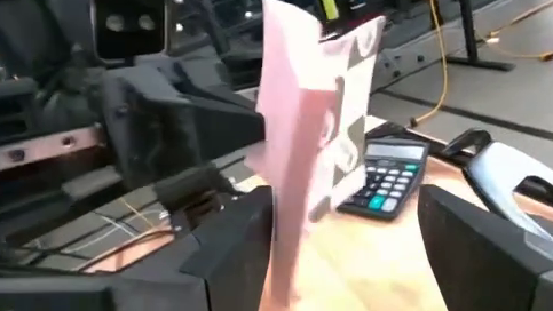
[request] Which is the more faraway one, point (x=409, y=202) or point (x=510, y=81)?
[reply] point (x=510, y=81)
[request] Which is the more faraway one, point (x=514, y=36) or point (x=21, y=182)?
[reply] point (x=514, y=36)
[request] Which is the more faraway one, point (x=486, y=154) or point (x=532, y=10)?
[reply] point (x=532, y=10)
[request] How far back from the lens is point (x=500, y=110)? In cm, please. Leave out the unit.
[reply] 225
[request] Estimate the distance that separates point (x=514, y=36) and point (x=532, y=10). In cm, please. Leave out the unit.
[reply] 77
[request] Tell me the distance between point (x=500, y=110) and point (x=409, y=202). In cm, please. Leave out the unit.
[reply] 217
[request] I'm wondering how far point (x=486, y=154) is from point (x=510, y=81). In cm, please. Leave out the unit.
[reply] 272
